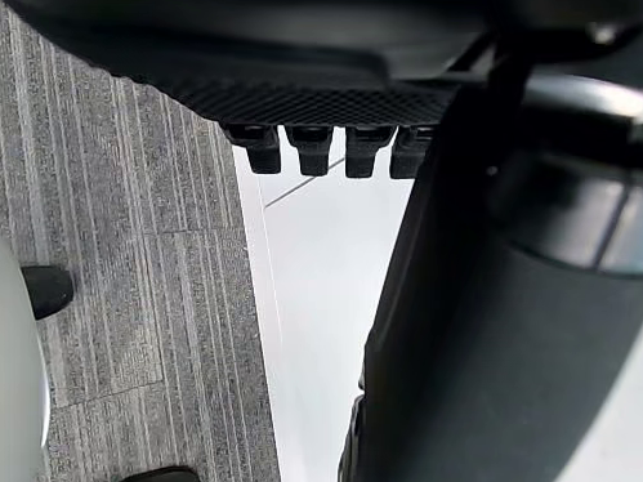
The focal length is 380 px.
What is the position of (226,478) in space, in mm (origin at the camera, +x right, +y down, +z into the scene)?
(-141, 353, 584)

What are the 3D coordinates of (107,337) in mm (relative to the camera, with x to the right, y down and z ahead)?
(-288, 129, 534)

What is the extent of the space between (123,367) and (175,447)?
0.14 metres

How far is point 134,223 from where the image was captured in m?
0.56

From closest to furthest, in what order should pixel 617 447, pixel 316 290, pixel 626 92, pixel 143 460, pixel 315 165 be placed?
1. pixel 626 92
2. pixel 315 165
3. pixel 617 447
4. pixel 316 290
5. pixel 143 460

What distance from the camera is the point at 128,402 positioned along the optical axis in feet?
1.76

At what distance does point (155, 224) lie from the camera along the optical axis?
1.896ft

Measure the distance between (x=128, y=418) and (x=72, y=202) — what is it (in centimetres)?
30.0

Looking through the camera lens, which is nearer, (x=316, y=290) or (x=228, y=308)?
(x=316, y=290)

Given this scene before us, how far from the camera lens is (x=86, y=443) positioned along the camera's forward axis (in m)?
0.51

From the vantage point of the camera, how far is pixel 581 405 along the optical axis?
0.171 feet

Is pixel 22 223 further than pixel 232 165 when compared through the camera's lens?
No

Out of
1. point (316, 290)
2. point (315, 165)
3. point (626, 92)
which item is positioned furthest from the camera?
point (316, 290)

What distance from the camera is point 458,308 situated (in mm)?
48

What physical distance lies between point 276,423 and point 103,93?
1.818 feet

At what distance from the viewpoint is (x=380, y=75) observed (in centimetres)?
5.6

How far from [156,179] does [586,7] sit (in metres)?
0.61

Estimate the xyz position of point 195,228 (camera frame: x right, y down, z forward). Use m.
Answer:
(-0.194, -0.020, 0.604)

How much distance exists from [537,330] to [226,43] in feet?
0.18

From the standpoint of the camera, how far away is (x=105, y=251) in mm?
544

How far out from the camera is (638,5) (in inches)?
1.72

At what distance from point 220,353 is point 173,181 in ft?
0.90

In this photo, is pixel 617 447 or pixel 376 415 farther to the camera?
pixel 617 447
